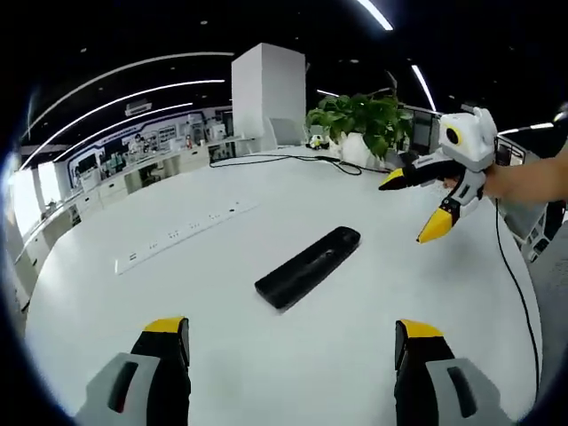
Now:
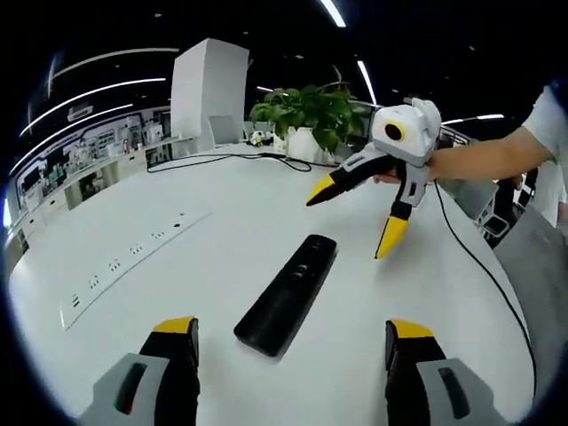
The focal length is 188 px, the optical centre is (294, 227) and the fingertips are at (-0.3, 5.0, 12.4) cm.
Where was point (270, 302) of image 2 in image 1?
[291, 270]
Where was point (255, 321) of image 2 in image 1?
[273, 279]
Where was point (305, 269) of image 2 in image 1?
[331, 254]
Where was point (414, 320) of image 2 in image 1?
[424, 321]
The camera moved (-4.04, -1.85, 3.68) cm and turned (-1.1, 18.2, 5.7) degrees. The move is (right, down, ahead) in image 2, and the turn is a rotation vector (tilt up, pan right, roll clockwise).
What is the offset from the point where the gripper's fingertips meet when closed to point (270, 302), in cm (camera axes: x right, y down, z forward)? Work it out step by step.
In image 1: (291, 270)
Lens distortion: small
Corrected for the turn = (291, 270) rotated by (1.1, -18.2, -5.7) degrees = (234, 272)
Disparity in x = 234 - 270 = -36 px
Pixels from centre = 234 - 294 = -60 px
Depth = (focal length · move right - pixels from centre · move ahead) / disparity = (188 · (-4.04) - (-60) · 3.68) / (-36) = (-759.52 - (-220.8)) / (-36) = -538.72 / (-36) = 15.0 cm
Right of the camera ≈ -2.0 cm
Down from the camera ≈ 6.4 cm
Offset = (right, down, depth) - fingertips = (-2.0, 6.4, 15.0) - (-0.3, 5.0, 12.4) = (-1.7, 1.4, 2.6) cm
Between the fingers? no
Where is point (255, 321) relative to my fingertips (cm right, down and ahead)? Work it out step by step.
In image 1: (273, 279)
Lens distortion: too large to triangulate
Depth by eye ≈ 13.1 cm
Right of the camera ≈ -3.0 cm
Down from the camera ≈ 7.3 cm
Offset = (right, down, depth) - fingertips = (-3.0, 7.3, 13.1) - (-0.3, 5.0, 12.4) = (-2.7, 2.3, 0.7) cm
Between the fingers? no
